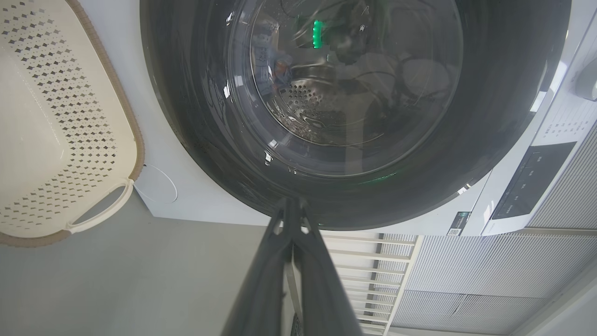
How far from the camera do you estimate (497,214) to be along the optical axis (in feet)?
1.198

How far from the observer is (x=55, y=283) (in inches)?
13.81

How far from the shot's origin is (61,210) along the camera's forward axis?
300 millimetres

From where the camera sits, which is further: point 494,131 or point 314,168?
point 314,168

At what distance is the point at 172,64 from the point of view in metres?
0.272

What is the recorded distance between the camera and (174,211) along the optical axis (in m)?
0.486

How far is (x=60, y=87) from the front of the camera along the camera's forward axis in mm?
317

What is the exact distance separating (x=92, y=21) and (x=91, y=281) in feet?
1.449

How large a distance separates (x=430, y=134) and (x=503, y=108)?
0.081 metres

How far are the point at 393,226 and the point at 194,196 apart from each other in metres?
0.381

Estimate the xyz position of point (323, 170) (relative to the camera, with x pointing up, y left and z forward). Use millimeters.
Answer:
(-11, -42, 372)

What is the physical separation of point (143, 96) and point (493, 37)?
0.443 metres

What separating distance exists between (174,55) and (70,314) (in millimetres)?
472

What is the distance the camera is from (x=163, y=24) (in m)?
0.248

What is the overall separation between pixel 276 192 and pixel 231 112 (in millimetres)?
140

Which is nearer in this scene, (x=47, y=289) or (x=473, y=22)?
(x=473, y=22)

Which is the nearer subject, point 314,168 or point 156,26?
point 156,26

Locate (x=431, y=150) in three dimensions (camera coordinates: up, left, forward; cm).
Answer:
(1.7, -18.1, 30.6)

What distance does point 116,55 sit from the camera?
308mm

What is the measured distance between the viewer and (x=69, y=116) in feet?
1.113

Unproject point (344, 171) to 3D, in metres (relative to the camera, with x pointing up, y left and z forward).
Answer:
(-0.013, -0.075, 0.365)
